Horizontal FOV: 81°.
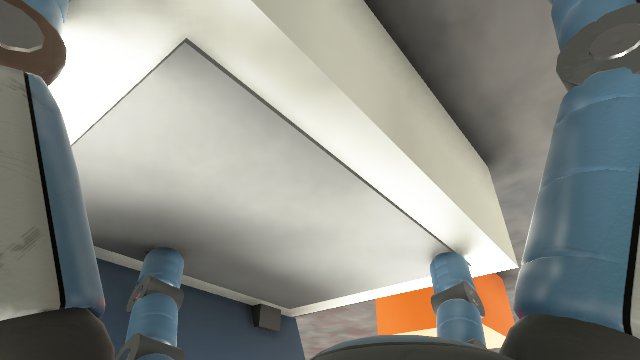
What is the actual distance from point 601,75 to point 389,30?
0.445 feet

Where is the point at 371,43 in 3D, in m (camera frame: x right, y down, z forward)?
(0.022, -0.059, 0.164)

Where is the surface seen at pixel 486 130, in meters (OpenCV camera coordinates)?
(0.112, -0.033, 0.253)

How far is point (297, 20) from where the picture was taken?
0.113 metres

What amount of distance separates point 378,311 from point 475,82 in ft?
0.965

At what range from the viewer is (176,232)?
0.200 m

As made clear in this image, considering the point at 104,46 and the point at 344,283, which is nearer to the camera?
the point at 104,46

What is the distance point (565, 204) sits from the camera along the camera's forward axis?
60 mm

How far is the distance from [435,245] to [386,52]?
0.354 ft

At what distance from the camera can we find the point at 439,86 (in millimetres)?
222

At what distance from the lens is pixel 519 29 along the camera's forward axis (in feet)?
0.625

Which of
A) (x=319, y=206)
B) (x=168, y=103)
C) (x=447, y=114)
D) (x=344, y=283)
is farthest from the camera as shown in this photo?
(x=344, y=283)

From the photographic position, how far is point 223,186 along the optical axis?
16.2 centimetres

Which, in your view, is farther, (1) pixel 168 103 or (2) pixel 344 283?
(2) pixel 344 283

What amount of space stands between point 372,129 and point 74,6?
0.309 ft

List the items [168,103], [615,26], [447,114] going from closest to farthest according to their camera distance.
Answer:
[615,26] → [168,103] → [447,114]

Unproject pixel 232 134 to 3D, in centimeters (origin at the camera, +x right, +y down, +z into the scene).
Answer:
(-3.1, -1.6, 13.4)

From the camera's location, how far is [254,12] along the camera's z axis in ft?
0.321

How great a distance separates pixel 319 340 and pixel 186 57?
0.801m

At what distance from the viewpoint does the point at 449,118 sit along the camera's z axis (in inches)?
9.40

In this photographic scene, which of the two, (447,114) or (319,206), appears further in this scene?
(447,114)

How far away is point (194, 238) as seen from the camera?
206mm

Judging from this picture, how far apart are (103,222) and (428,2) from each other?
0.194 m
